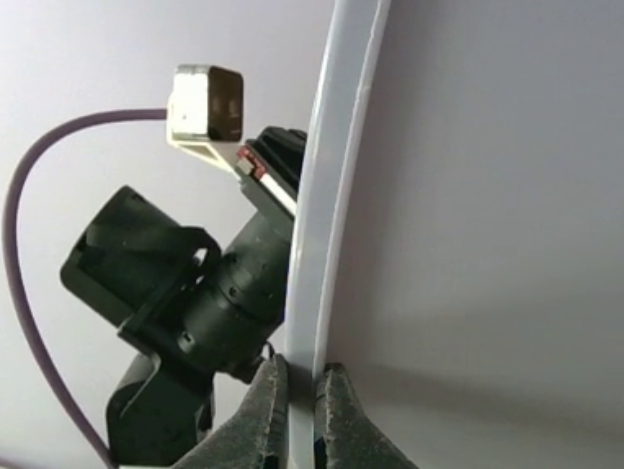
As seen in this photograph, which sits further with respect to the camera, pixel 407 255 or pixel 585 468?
pixel 585 468

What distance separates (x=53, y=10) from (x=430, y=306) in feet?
1.888

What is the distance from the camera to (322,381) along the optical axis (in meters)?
0.127

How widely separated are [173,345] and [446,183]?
11.50 inches

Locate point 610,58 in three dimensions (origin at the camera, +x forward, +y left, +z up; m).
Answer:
(0.125, -0.058, 0.034)

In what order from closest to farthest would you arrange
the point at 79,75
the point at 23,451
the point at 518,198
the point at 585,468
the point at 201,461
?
1. the point at 201,461
2. the point at 518,198
3. the point at 585,468
4. the point at 79,75
5. the point at 23,451

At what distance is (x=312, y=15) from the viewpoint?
1.955 ft

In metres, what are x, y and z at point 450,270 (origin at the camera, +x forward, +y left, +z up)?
(0.136, -0.030, -0.008)

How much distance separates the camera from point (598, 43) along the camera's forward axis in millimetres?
124

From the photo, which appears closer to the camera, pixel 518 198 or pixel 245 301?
pixel 518 198

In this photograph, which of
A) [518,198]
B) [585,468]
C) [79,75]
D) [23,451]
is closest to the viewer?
[518,198]

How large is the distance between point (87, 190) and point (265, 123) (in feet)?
0.626

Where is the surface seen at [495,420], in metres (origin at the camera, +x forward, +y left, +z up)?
(0.149, -0.044, -0.045)

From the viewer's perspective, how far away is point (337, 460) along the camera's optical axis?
0.085m

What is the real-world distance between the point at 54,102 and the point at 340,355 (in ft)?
1.871

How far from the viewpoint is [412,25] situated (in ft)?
0.404

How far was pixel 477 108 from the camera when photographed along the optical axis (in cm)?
12.7

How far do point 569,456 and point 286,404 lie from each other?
8.6 centimetres

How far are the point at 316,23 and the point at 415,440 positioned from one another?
0.503 meters

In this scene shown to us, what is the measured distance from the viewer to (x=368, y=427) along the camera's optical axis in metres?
0.098

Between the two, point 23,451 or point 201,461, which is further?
point 23,451

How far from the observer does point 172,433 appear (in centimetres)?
39.3

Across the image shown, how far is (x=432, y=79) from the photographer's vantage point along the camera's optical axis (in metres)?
0.126
